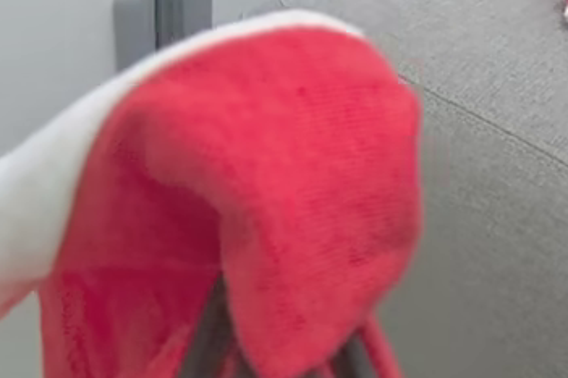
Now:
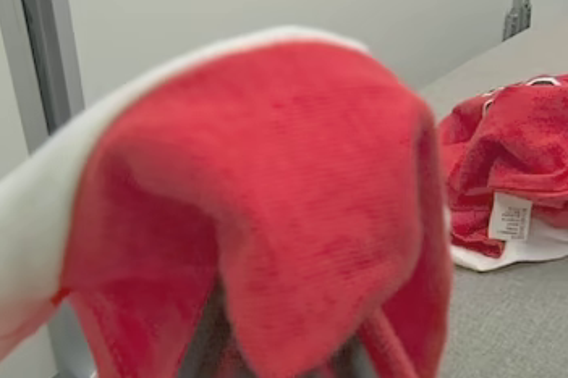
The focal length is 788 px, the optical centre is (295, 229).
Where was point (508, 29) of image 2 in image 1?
out of view
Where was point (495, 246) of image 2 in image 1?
out of view
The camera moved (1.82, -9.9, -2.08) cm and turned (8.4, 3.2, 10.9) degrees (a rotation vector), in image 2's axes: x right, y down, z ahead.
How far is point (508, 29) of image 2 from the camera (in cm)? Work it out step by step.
Same point in image 1: out of view, so can't triangulate
Depth by eye ≈ 154.5 cm
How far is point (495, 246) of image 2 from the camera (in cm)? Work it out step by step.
Same point in image 1: out of view, so can't triangulate
Depth by eye ≈ 50.1 cm
